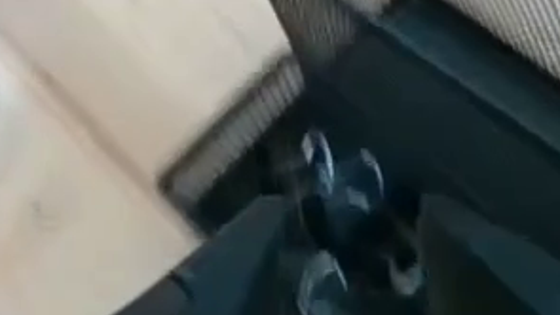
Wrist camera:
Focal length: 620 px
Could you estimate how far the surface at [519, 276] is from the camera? 7.4 cm
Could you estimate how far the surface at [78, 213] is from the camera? 20.8 cm
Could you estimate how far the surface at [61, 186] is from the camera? 21.2 cm
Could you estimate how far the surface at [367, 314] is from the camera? 15.6 cm
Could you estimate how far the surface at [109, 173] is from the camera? 21.0 cm
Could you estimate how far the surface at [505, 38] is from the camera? 19.0 cm
